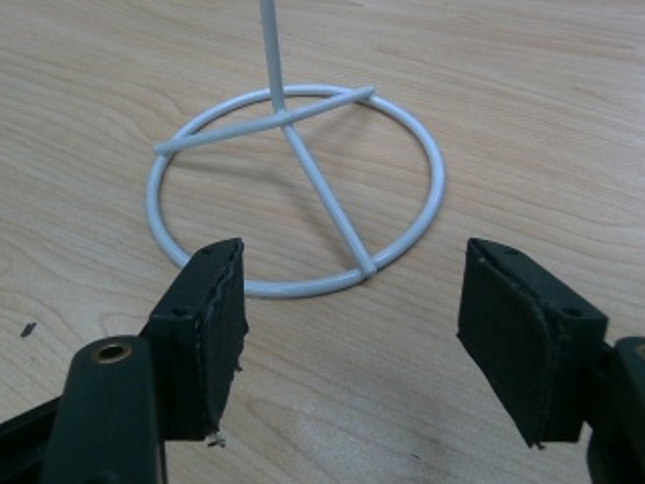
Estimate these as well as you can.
distance camera the spot at pixel (416, 448)
(in m) -> 0.129 meters.
Under 0.28 meters from the camera, the spot at pixel (269, 29)? Answer yes or no. -> yes
Tell me the distance between the camera and the spot at pixel (5, 303). (in m) -> Approximately 0.169 meters.
In terms of depth, which comes first from the camera: the spot at pixel (383, 400) or the spot at pixel (472, 341)? -> The spot at pixel (472, 341) is nearer the lens.
